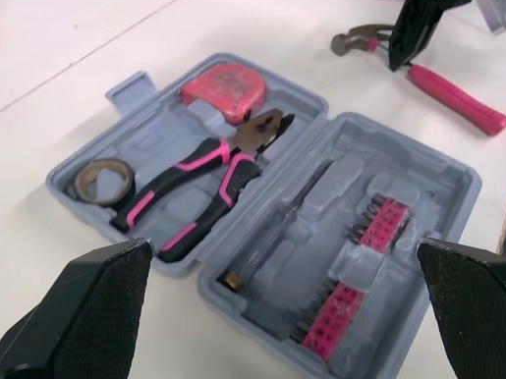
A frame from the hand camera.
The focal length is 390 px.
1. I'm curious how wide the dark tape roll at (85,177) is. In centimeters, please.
4.4 centimeters
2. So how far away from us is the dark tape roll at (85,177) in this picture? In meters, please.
0.267 meters
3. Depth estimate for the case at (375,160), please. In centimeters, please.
29.0 centimeters
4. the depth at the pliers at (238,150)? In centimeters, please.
28.4 centimeters
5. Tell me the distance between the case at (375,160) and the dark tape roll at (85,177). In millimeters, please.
211 millimeters
